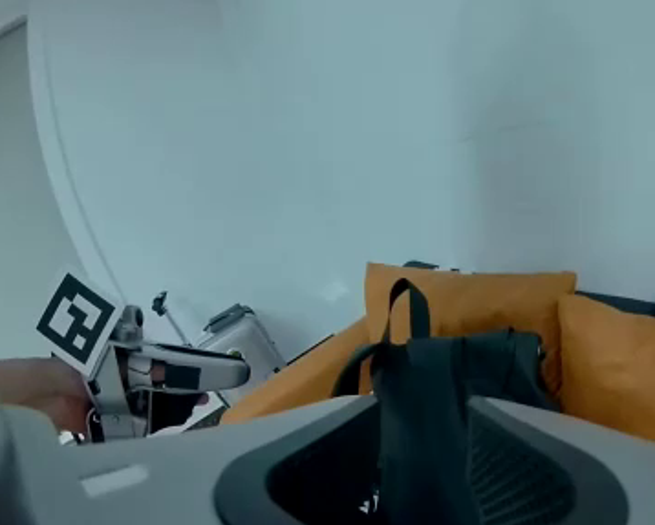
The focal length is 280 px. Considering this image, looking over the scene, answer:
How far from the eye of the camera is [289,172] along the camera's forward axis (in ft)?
4.446

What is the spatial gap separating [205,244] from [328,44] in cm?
108.0

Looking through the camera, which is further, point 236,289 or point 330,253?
point 236,289

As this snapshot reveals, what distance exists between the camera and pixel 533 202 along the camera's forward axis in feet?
1.267

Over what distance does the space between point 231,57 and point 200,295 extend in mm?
1235

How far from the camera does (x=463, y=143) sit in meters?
0.474

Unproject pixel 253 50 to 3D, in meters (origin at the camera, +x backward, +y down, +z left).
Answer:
(-1.180, -0.969, 0.410)

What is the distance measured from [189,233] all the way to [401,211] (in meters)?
1.119

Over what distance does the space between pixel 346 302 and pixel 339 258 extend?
314 millimetres

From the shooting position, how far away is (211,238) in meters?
1.464

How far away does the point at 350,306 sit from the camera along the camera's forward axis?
1.476m

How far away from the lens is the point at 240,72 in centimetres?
138.2

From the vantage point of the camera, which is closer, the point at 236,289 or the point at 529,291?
the point at 529,291

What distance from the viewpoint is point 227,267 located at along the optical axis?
1.503 metres

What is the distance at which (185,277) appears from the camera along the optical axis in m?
1.441

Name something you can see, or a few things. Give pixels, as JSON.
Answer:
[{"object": "backpack", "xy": [474, 359]}]

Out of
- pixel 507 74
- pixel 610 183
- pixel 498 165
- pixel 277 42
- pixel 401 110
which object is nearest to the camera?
pixel 610 183

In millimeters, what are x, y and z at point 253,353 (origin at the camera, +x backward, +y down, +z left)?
(-1306, 415, 356)
